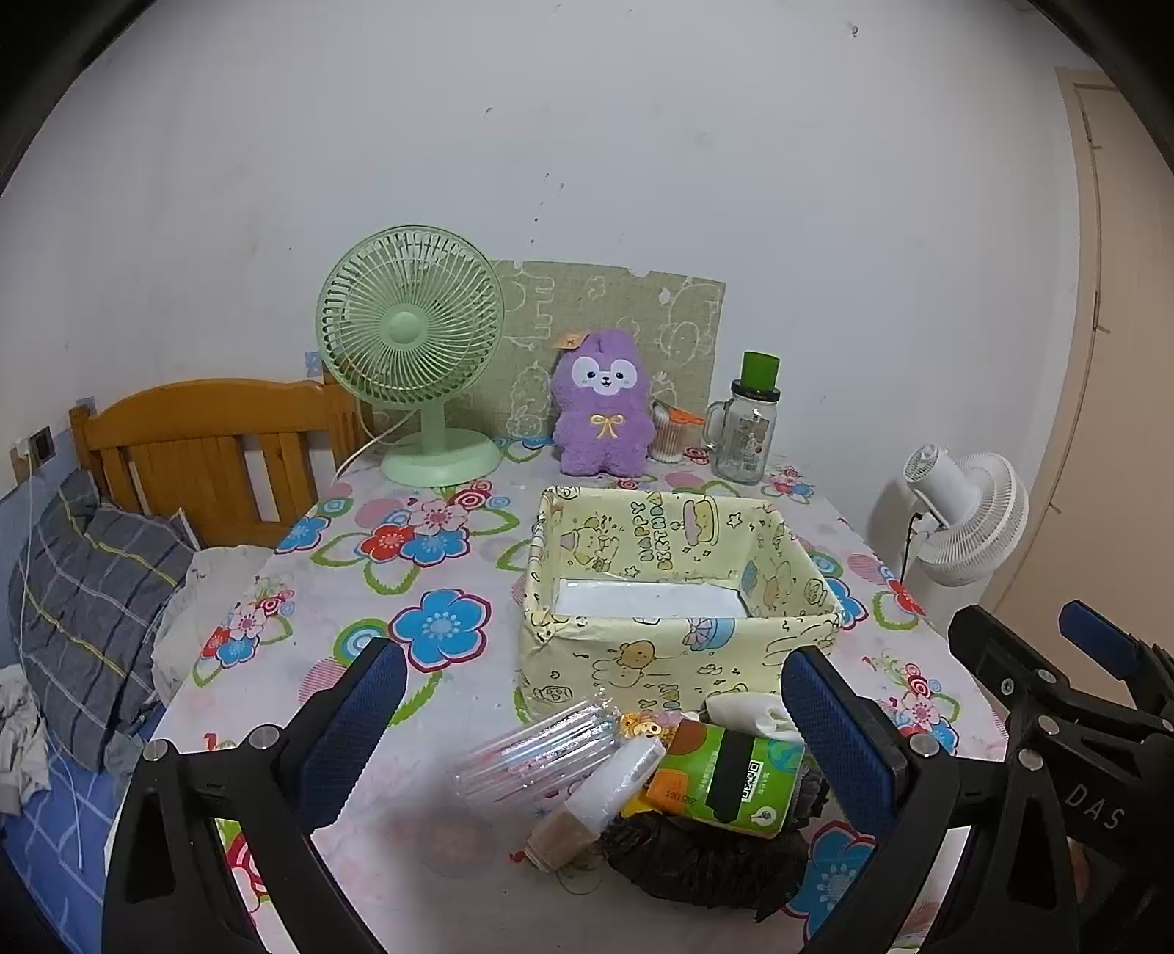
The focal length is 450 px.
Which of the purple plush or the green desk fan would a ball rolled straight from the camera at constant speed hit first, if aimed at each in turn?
the green desk fan
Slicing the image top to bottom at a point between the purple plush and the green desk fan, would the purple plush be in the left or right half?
right
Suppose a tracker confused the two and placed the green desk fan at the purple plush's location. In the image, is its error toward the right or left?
right
